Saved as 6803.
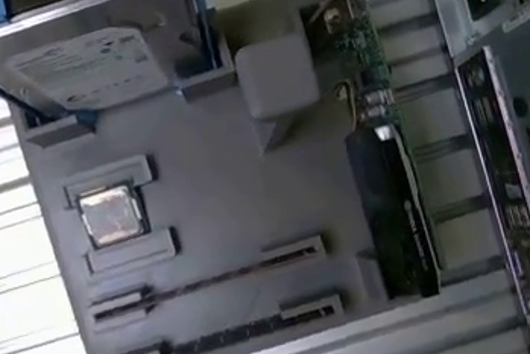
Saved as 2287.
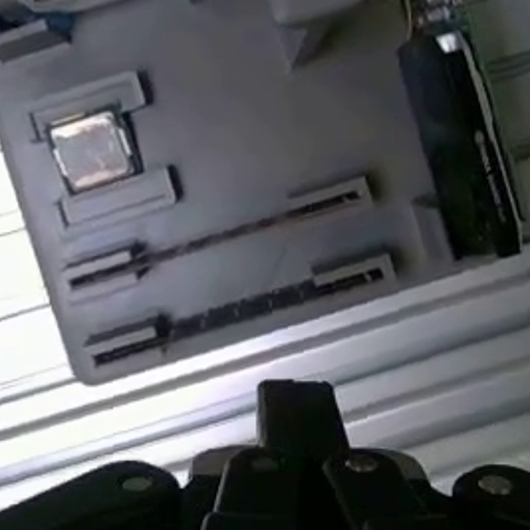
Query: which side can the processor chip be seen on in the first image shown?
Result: left
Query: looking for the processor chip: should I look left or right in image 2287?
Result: left
